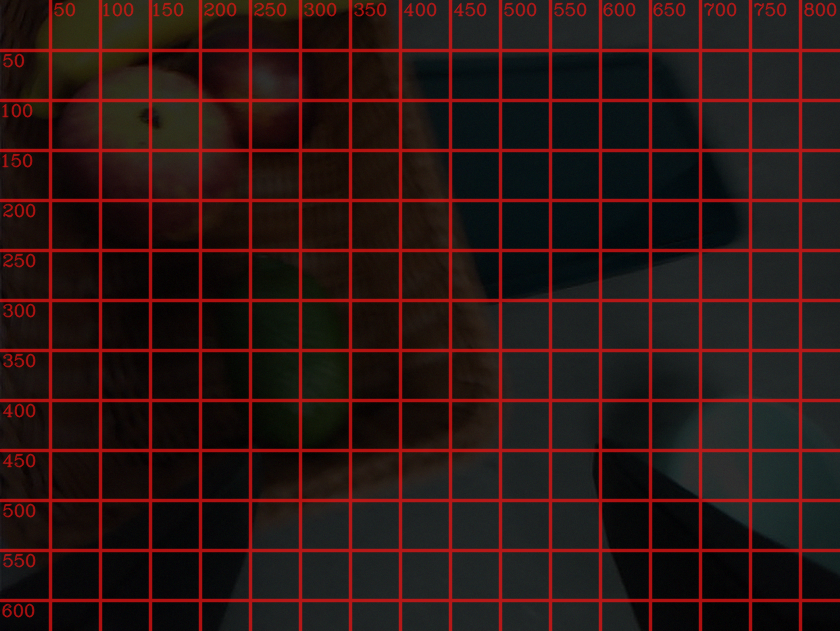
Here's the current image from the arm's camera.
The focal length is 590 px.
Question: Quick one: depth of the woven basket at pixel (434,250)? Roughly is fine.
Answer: About 29cm

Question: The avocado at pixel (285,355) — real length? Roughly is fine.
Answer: About 9cm

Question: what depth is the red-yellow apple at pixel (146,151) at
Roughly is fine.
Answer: About 23cm

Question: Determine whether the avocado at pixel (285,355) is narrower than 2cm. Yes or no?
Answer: No

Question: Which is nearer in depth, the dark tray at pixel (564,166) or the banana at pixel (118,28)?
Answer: The banana

